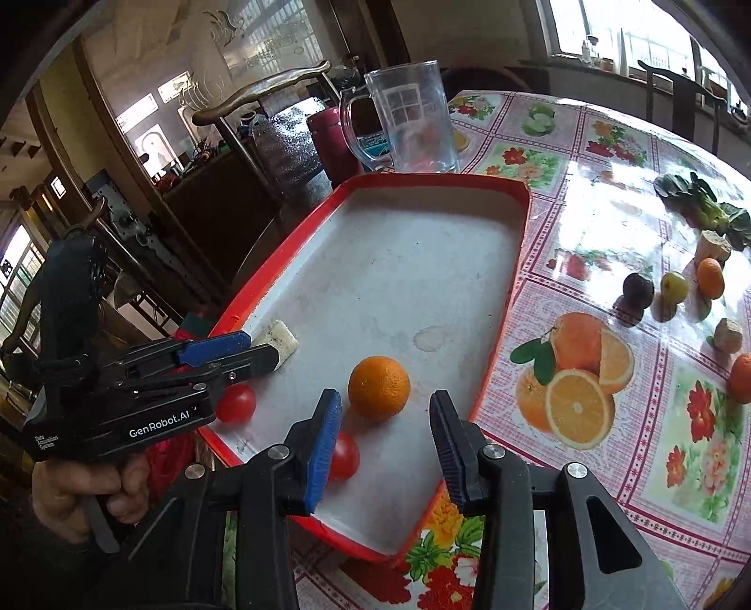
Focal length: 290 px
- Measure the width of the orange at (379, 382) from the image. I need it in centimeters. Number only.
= 3.3
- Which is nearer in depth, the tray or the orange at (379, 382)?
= orange
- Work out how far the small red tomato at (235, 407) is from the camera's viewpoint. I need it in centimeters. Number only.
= 16.9
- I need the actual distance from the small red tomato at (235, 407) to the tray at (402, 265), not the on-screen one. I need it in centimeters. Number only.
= 16.7
